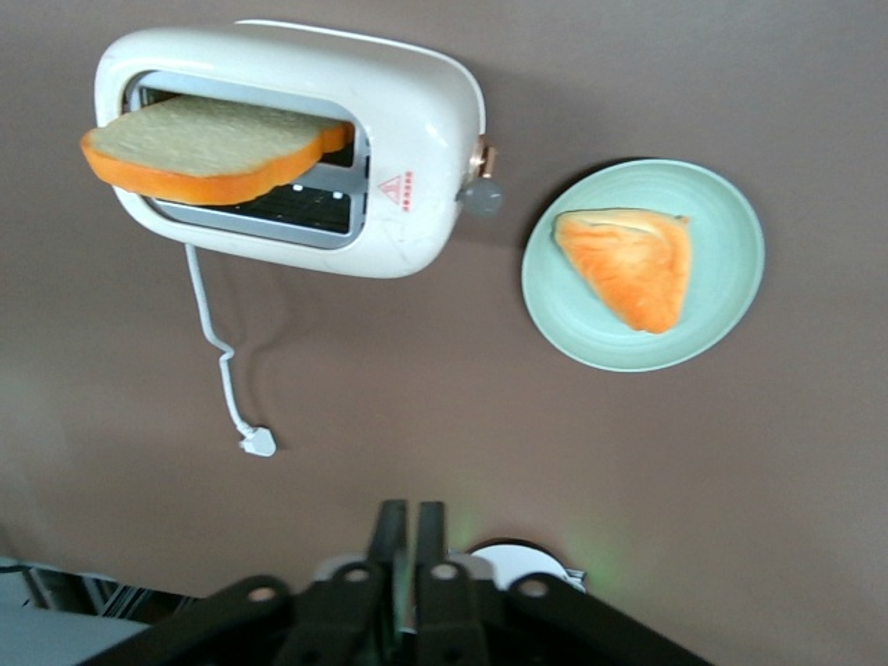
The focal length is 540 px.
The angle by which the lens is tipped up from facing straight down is 31°.
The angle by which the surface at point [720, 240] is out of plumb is 75°.
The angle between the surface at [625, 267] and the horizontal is 11°.
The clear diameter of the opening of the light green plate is 19 centimeters.
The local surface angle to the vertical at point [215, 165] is 9°.
